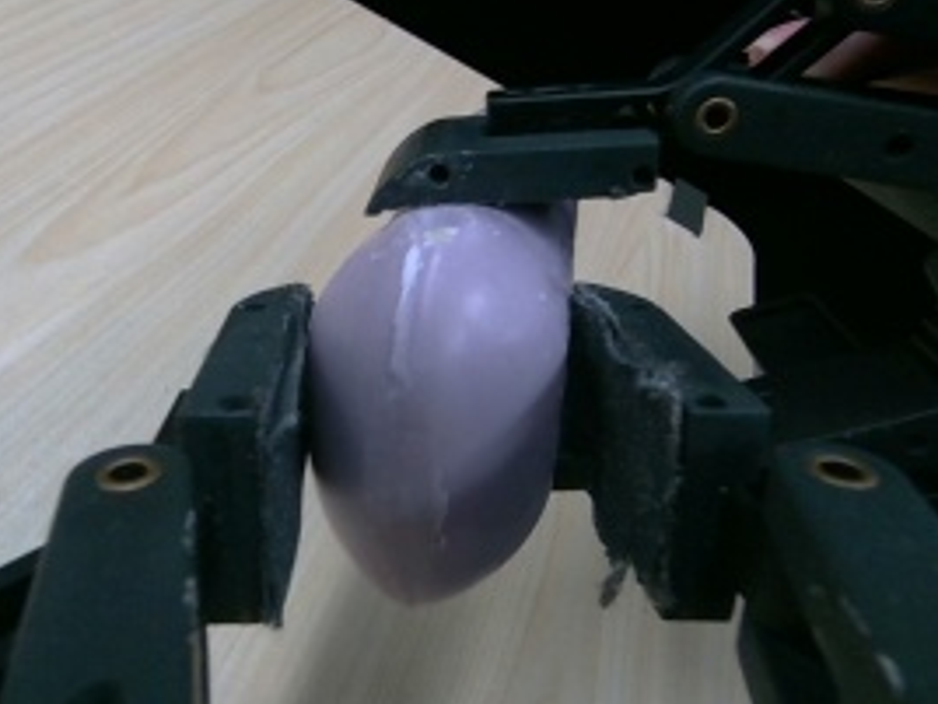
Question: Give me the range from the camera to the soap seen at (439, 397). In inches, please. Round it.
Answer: It's roughly 3 inches from the lens.

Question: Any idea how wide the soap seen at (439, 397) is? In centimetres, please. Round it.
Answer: My estimate is 3 centimetres.

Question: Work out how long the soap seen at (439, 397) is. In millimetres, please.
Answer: Around 45 millimetres long.

